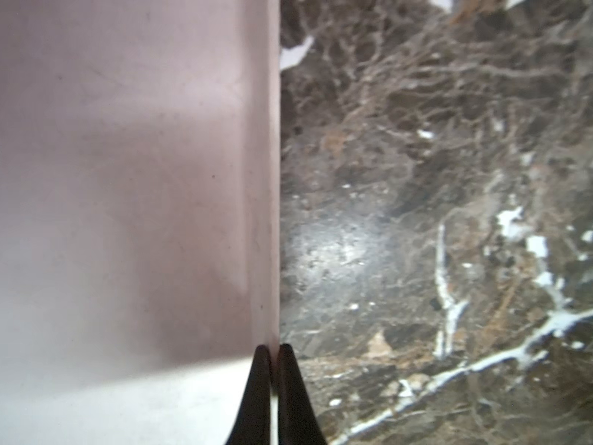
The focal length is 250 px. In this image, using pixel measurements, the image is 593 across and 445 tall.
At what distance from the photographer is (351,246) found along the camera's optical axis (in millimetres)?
105

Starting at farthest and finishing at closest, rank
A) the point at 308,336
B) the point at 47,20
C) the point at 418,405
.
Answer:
the point at 418,405 → the point at 308,336 → the point at 47,20

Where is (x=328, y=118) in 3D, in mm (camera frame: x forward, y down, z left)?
(88, -34, -11)

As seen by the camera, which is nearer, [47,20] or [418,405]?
[47,20]

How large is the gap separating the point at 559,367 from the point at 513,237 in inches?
3.77

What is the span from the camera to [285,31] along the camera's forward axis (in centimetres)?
7.6

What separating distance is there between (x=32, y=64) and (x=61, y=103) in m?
0.01

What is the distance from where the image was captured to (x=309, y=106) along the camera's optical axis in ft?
0.28

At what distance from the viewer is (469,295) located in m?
0.13

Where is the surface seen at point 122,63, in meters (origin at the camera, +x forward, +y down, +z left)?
(0.068, -0.044, 0.052)

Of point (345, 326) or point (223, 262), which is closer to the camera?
point (223, 262)

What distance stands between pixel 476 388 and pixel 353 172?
0.14 metres

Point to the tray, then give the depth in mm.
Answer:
[79, 193], 75 mm

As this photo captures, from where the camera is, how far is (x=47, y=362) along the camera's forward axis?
0.286ft

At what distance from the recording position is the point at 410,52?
0.287 feet

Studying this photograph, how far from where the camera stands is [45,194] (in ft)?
0.24

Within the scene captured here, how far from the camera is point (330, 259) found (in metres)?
0.10

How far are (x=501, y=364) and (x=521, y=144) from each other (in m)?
0.11
